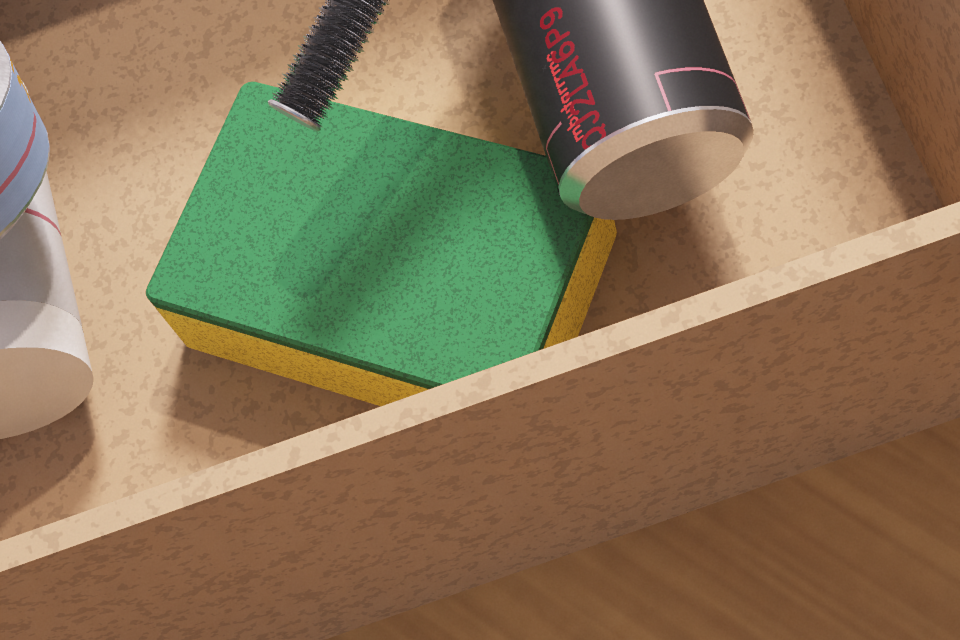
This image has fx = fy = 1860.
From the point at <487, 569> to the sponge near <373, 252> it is 0.09 m.
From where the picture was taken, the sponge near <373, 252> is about 0.51 m away.
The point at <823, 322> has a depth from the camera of 0.42 m.
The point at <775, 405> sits 0.46 m from the camera.
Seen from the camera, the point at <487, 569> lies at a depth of 0.50 m.
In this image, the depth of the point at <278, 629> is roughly 0.49 m.
